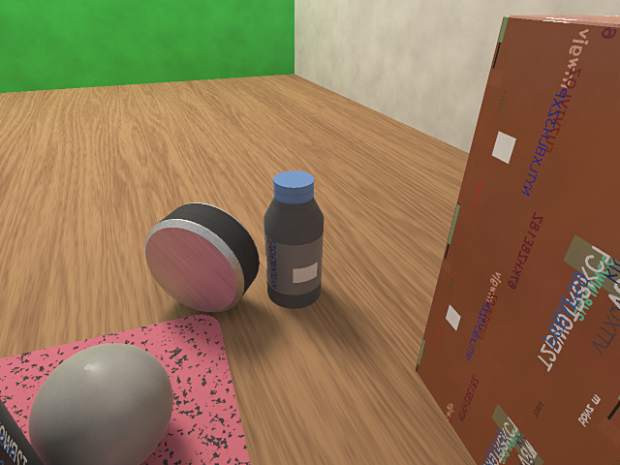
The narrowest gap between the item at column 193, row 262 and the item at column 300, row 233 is 8 mm.
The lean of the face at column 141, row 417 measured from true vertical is 26 deg.
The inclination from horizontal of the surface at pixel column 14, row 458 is 90 deg.
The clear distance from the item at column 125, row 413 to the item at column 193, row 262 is 73 mm.
